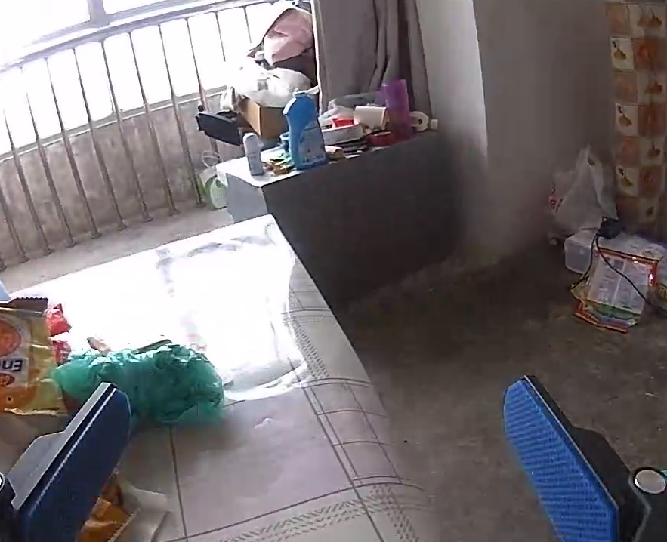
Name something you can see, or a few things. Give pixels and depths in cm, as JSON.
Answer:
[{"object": "grey cabinet", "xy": [357, 205], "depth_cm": 122.3}]

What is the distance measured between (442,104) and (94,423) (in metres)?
1.460

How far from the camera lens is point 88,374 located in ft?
0.879

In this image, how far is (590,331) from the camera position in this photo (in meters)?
1.014

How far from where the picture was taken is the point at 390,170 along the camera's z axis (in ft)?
4.092

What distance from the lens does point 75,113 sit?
2007 mm

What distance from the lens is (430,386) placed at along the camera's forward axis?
3.180ft

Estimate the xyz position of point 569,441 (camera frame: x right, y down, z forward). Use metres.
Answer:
(0.048, 0.034, 0.080)

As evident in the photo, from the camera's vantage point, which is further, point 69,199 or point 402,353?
point 69,199

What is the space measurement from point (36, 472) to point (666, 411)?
1022 mm

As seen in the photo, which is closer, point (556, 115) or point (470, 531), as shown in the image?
point (470, 531)

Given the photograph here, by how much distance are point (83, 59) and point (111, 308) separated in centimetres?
208.0

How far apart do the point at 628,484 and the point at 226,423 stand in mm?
274

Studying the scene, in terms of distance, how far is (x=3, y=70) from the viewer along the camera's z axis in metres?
1.739

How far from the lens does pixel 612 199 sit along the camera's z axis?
1.291 m

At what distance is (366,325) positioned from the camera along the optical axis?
1.217m

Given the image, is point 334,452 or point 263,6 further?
point 263,6

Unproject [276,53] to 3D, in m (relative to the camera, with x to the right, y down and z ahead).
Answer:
(-0.204, -0.801, 1.570)
